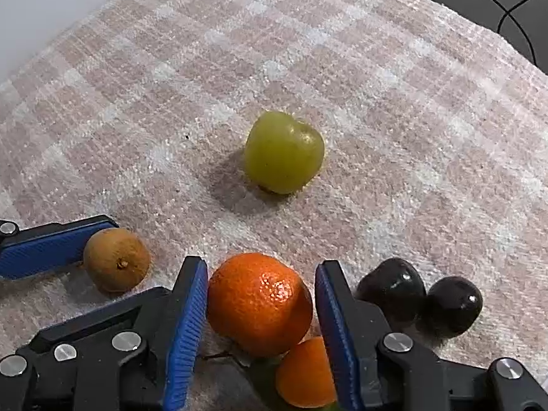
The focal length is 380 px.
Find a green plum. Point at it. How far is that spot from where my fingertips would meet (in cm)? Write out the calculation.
Where the fingertips would meet: at (260, 278), depth ~ 12.9 cm
Green plum: at (283, 149), depth ~ 14.9 cm
Ahead = object depth - fingertip depth = 14.9 - 12.9 = 2.0 cm
Right of the fingertips ~ 0.9 cm
Down from the fingertips ~ -4.6 cm
Distance = sqrt(ahead**2 + right**2 + down**2) = sqrt(2.0**2 + 0.9**2 + (-4.6)**2) = 5.1 cm
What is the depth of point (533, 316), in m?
0.124
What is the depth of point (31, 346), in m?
0.092
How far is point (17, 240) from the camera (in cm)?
12.5
